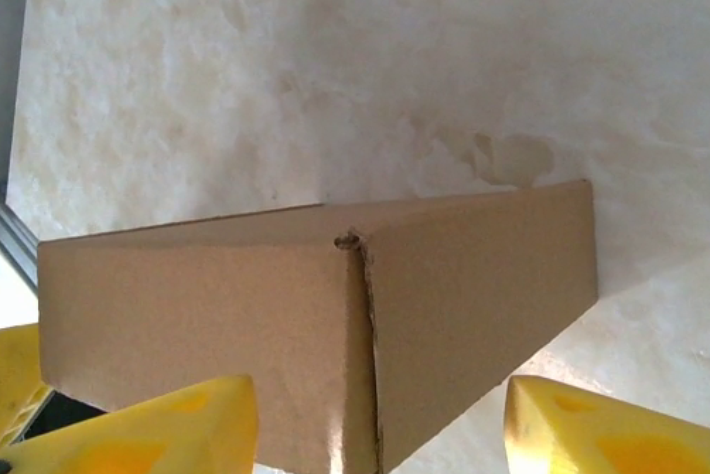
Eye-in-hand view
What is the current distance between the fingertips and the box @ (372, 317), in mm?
About 21 millimetres.
